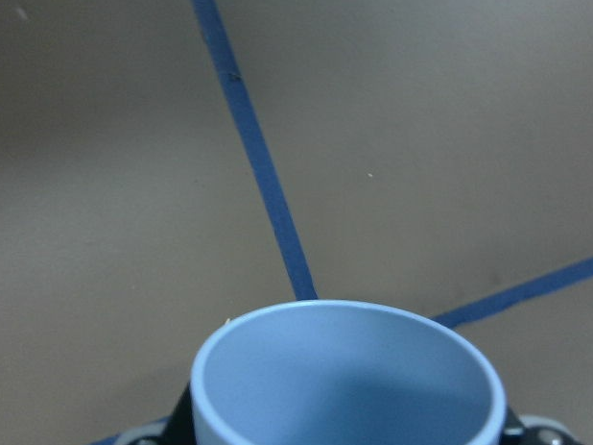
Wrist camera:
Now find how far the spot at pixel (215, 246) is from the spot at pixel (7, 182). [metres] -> 0.092 m.
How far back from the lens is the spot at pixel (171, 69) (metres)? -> 0.196 m.
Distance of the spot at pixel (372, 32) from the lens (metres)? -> 0.207 m.
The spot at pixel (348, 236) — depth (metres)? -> 0.211 m.
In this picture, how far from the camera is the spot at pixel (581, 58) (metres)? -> 0.221 m.
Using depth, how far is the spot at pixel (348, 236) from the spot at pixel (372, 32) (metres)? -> 0.096 m.
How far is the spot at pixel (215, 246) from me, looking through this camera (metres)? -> 0.203 m.
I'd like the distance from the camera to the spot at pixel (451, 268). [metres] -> 0.218 m.
